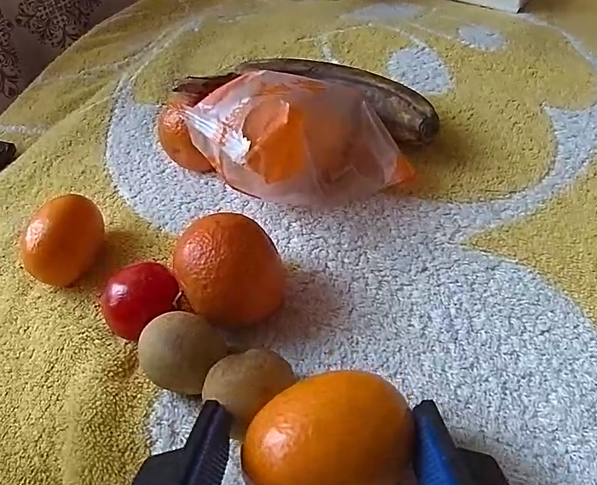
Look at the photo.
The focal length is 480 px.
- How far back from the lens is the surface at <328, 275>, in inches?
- approximately 6.8 inches
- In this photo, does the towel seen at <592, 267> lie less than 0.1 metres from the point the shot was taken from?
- no
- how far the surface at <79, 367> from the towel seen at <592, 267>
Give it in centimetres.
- approximately 19.3 centimetres
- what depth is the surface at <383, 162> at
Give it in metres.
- approximately 0.188 metres
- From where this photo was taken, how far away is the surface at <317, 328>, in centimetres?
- approximately 15.8 centimetres
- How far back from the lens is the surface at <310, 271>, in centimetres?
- approximately 17.7 centimetres
